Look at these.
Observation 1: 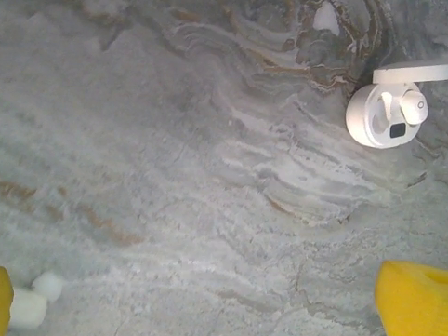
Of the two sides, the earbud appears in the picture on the right.
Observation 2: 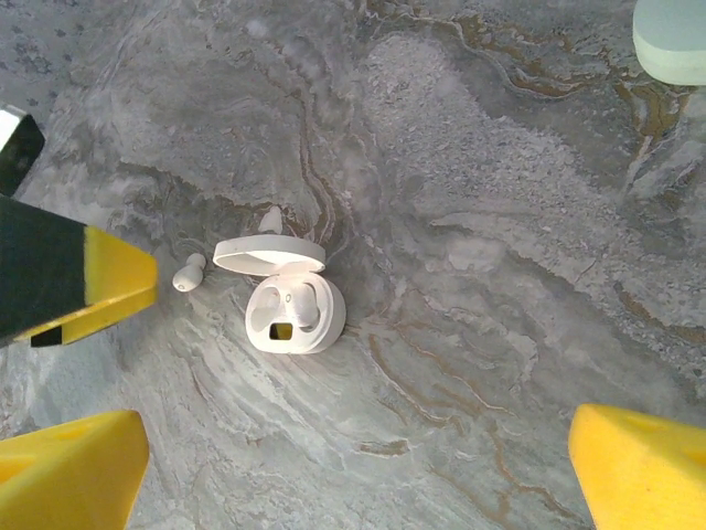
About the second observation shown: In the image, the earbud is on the left.
